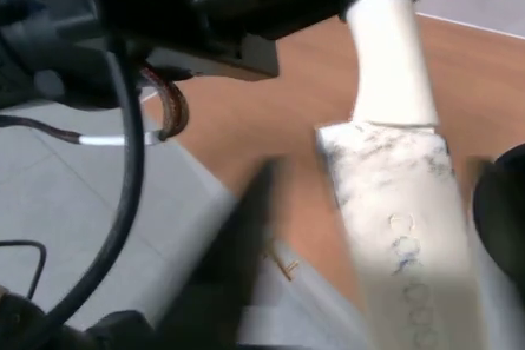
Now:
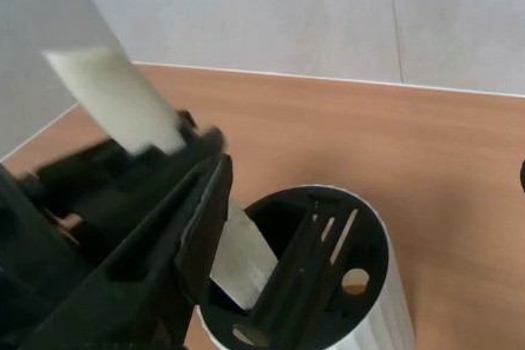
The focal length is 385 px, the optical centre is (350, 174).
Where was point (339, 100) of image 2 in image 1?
out of view
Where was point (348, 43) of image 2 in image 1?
out of view
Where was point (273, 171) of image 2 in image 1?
[467, 126]
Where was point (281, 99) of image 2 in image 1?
[480, 55]
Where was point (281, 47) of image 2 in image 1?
out of view
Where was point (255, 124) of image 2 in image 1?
[449, 75]
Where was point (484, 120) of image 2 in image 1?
out of view
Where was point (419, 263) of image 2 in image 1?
out of view
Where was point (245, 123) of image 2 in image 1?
[439, 72]
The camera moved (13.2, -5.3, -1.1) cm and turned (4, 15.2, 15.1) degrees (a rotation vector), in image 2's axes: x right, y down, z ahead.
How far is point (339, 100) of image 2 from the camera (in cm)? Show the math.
Match in image 1: out of view, so can't triangulate
Estimated depth ≈ 75.6 cm
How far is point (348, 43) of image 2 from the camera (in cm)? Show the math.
Match in image 1: out of view, so can't triangulate
Estimated depth ≈ 72.1 cm
